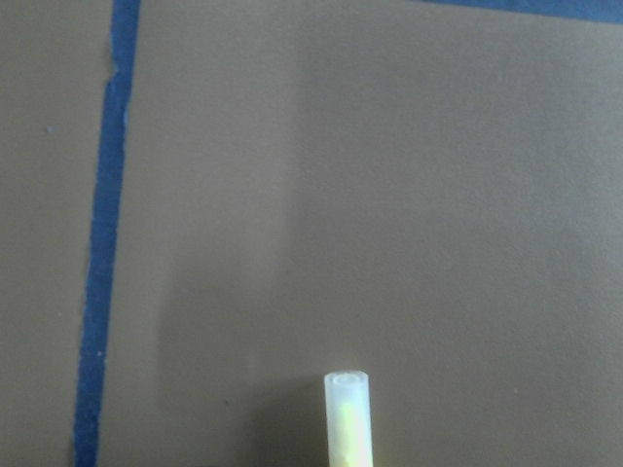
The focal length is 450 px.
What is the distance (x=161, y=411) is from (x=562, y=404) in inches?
5.89

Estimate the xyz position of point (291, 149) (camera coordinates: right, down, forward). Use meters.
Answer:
(-0.008, -0.030, 0.166)

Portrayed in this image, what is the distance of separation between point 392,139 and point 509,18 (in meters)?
0.061

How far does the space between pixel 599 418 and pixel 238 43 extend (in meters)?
0.193

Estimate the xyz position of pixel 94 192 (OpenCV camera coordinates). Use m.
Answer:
(-0.081, -0.015, 0.167)

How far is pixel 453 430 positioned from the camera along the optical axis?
0.549ft

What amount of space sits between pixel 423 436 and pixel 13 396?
15.5 cm

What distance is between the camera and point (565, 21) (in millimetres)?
163

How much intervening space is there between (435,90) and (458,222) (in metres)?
0.049

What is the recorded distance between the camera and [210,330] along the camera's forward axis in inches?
6.60

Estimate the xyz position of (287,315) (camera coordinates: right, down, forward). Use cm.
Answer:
(-0.9, 3.1, 16.7)

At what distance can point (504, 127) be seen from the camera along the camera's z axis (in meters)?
0.165

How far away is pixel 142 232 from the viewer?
167 millimetres

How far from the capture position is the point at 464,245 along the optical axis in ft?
0.544

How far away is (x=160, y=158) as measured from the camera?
0.166m

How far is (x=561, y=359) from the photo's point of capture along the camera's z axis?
16.7 cm

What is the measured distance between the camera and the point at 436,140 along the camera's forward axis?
0.165 meters

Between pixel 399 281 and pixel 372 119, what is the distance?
61 millimetres
